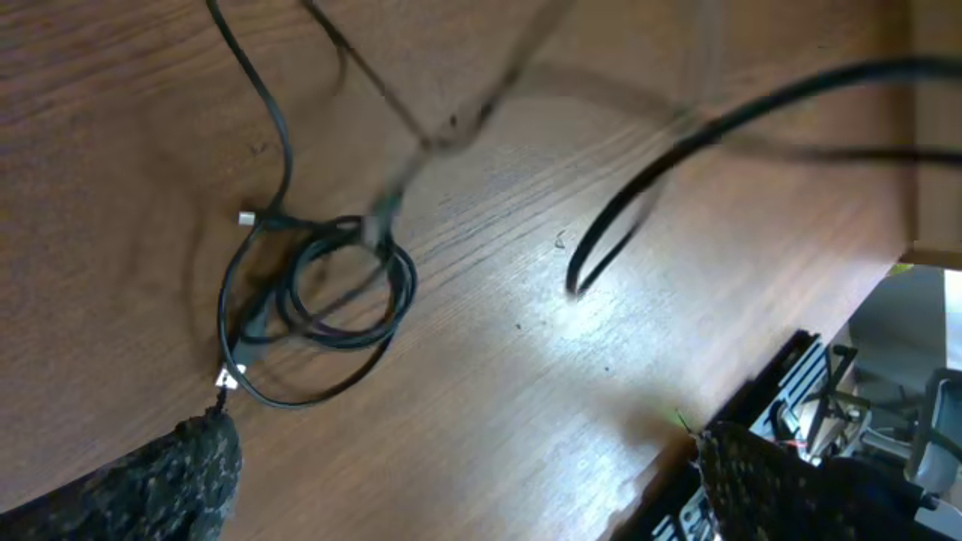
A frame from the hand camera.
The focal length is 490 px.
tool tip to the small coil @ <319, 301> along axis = 17.5 cm
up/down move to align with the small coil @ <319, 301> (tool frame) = down 6.8 cm
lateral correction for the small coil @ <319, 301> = left
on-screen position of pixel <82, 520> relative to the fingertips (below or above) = below
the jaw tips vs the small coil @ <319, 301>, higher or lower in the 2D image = lower
